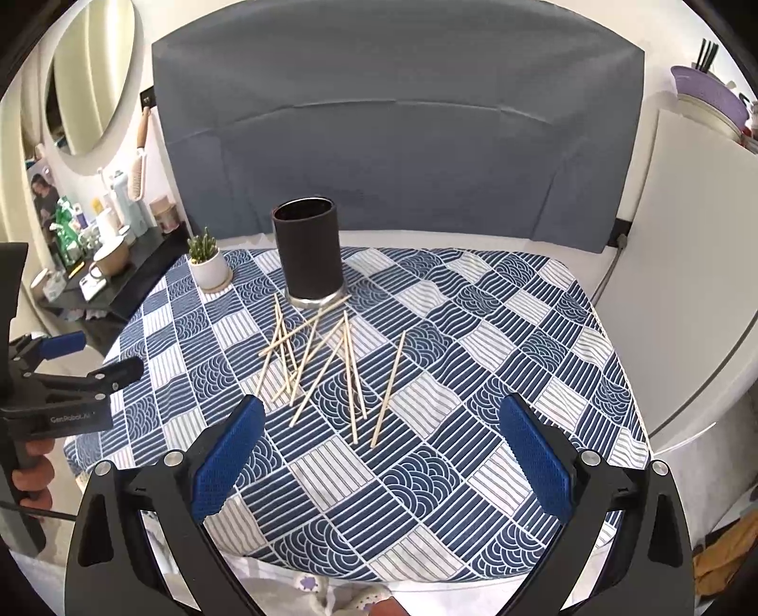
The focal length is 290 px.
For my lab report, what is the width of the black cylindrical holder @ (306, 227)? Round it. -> About 4 inches across.
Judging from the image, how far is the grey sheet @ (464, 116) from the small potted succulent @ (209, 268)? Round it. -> About 23 inches, straight-line.
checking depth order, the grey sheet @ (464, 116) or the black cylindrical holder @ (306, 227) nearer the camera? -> The black cylindrical holder, it seems.
